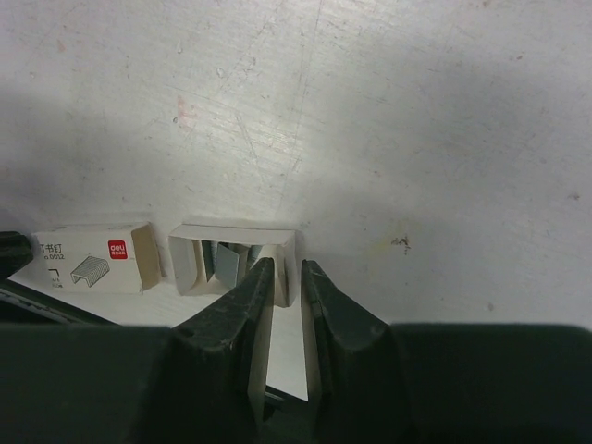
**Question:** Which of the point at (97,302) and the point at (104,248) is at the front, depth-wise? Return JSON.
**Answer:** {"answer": "point at (104,248)"}

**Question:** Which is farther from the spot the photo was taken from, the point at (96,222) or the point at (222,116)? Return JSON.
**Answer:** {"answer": "point at (96,222)"}

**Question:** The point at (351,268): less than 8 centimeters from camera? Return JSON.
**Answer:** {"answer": false}

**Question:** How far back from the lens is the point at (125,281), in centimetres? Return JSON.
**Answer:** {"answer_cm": 16}

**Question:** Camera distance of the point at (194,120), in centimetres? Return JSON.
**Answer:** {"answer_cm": 14}

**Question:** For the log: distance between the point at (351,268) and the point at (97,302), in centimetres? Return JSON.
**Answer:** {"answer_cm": 14}

